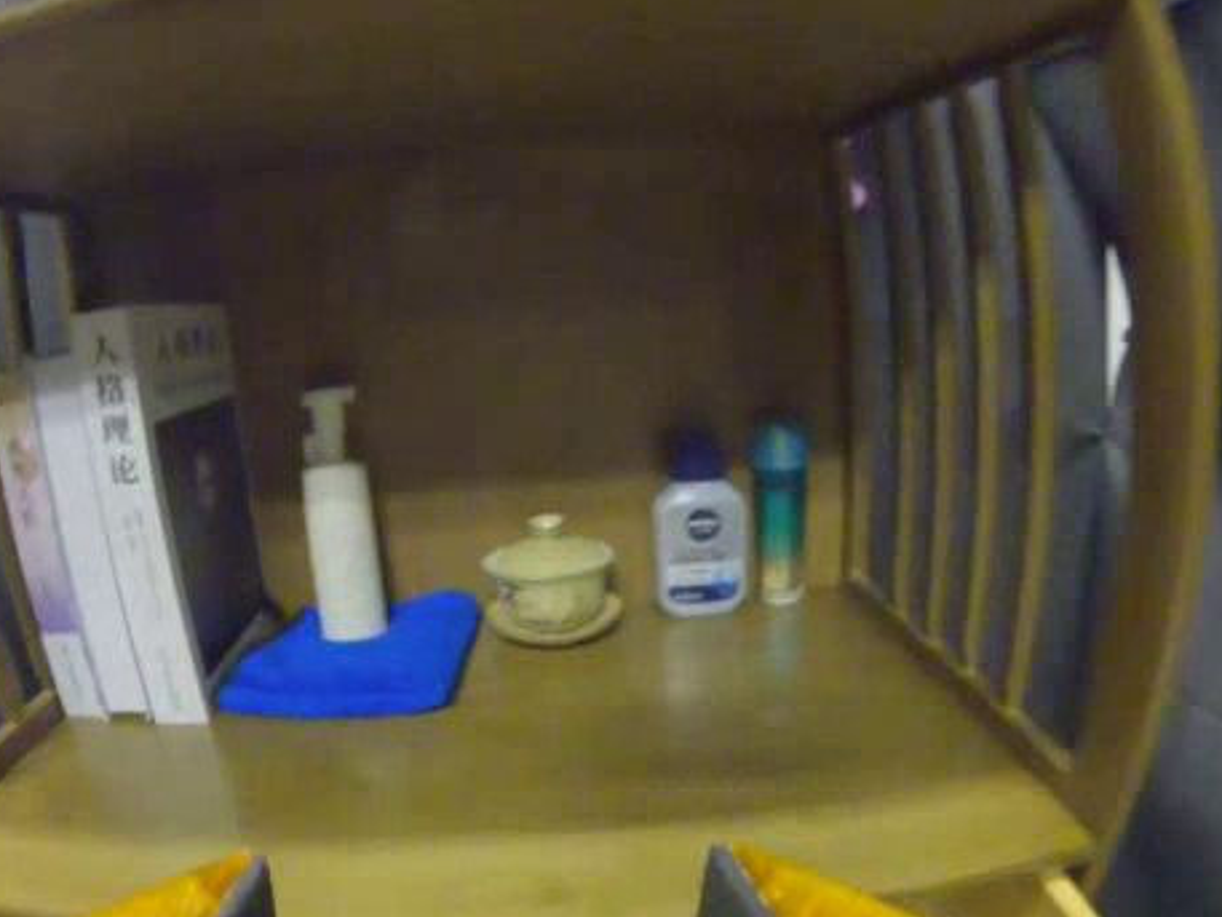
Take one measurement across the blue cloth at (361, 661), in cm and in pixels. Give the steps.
Physical size ≈ 14.9 cm
Edges: (225, 682), (469, 646)
Apparent size = √((469 − 225)² + (682 − 646)²) = 247 px
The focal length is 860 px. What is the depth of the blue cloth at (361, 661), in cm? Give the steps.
Distance = focal length × physical size ÷ apparent size = 860 × 14.9 ÷ 247 = 51.9 cm
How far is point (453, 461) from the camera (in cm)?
58.4
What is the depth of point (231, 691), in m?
0.478
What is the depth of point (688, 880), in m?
0.305
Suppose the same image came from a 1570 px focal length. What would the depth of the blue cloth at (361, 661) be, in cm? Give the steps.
Distance = focal length × physical size ÷ apparent size = 1570 × 14.9 ÷ 247 = 94.7 cm
